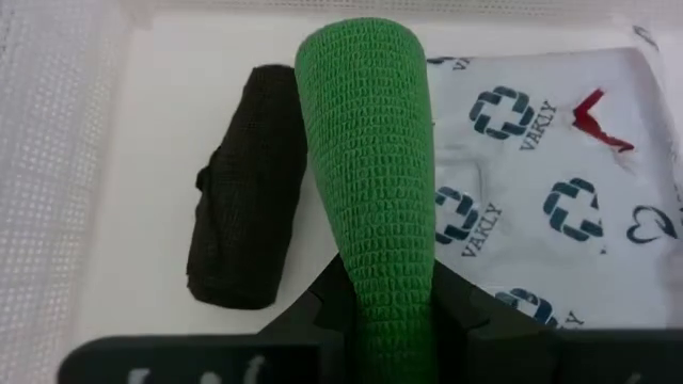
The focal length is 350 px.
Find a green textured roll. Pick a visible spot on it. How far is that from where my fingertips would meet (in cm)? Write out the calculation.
Where the fingertips would meet: at (376, 256), depth ≈ 11.0 cm
Green textured roll: at (361, 70), depth ≈ 8.5 cm
Ahead = object depth - fingertip depth = 8.5 - 11.0 = -2.5 cm
Right of the fingertips ≈ -0.6 cm
Down from the fingertips ≈ -5.0 cm
Straight-line distance = √(ahead² + right² + down²) = √((-2.5)² + (-0.6)² + (-5.0)²) = 5.6 cm
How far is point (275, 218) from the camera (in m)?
0.14
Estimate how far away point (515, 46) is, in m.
0.18
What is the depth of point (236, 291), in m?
0.13
